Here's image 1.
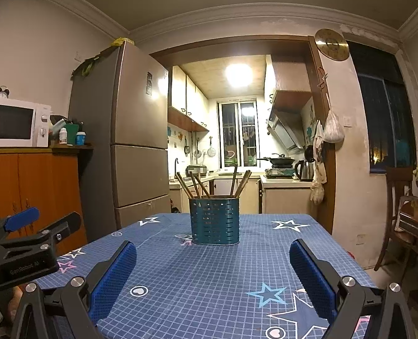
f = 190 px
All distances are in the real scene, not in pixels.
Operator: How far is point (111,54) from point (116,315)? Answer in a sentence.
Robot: Between point (111,54) and point (116,315), the distance is 1.364 metres.
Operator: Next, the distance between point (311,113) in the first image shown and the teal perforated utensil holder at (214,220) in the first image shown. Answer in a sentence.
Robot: The segment joining point (311,113) in the first image shown and the teal perforated utensil holder at (214,220) in the first image shown has a length of 1.743 metres.
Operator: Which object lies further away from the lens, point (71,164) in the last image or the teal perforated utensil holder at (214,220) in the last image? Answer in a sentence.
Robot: Of point (71,164) in the last image and the teal perforated utensil holder at (214,220) in the last image, the one farther from the camera is point (71,164) in the last image.
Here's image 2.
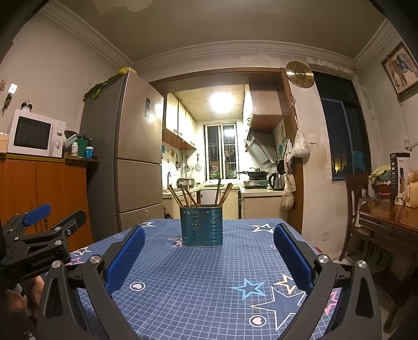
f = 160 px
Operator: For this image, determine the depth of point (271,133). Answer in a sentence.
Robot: The distance from the camera to point (271,133) is 2.262 metres.
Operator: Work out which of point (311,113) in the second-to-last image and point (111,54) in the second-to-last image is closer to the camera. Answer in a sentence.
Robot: Between point (111,54) in the second-to-last image and point (311,113) in the second-to-last image, the nearer to the camera turns out to be point (111,54) in the second-to-last image.
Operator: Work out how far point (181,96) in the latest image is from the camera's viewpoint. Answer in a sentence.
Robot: Point (181,96) in the latest image lies at roughly 2.387 metres from the camera.
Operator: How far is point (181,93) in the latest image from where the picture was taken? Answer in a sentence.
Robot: Point (181,93) in the latest image has a depth from the camera of 2.290 metres.
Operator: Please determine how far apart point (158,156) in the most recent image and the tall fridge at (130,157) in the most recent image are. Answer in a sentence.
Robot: distance from point (158,156) in the most recent image to the tall fridge at (130,157) in the most recent image is roughly 0.382 metres
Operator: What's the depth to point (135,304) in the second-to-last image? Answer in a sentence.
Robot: The depth of point (135,304) in the second-to-last image is 0.252 metres.
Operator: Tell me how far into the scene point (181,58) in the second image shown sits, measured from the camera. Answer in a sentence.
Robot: Point (181,58) in the second image shown lies at roughly 1.518 metres from the camera.
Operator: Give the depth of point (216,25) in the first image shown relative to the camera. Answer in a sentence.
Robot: Point (216,25) in the first image shown lies at roughly 1.466 metres from the camera.
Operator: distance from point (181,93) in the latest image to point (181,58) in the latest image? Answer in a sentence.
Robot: Measured point to point, point (181,93) in the latest image and point (181,58) in the latest image are 0.782 metres apart.
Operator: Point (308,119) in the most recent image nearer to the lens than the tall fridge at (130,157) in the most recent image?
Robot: Nope.
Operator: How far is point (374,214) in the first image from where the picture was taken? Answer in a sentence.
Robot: Seen from the camera, point (374,214) in the first image lies at a depth of 1.151 metres.
